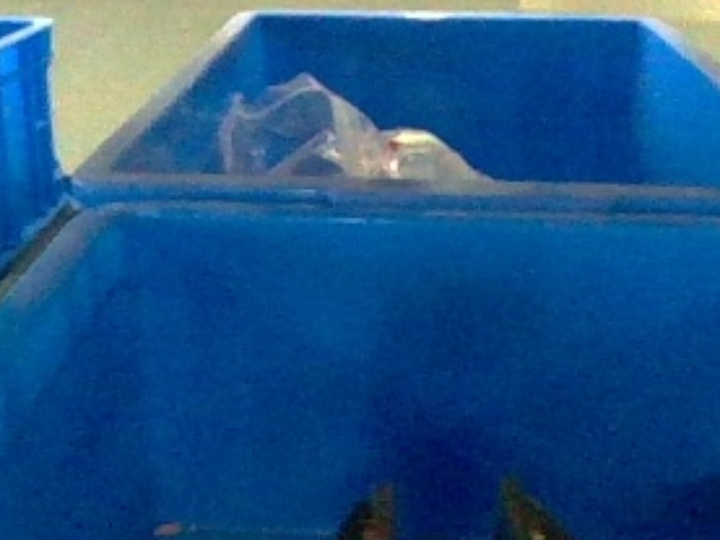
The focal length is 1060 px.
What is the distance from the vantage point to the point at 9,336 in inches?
12.63

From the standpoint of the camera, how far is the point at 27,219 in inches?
33.31

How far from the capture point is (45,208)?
0.880 meters

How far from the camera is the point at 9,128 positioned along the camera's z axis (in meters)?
0.805

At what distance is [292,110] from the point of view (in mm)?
687

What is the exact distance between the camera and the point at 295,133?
67.1cm

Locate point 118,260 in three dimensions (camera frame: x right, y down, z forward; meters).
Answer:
(-0.098, -0.003, 0.423)

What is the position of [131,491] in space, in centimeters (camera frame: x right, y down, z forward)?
(-9.7, 9.5, 44.1)

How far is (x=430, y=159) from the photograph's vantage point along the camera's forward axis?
74.7 centimetres

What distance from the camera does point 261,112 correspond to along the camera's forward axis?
0.703 meters

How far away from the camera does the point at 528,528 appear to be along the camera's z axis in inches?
3.54
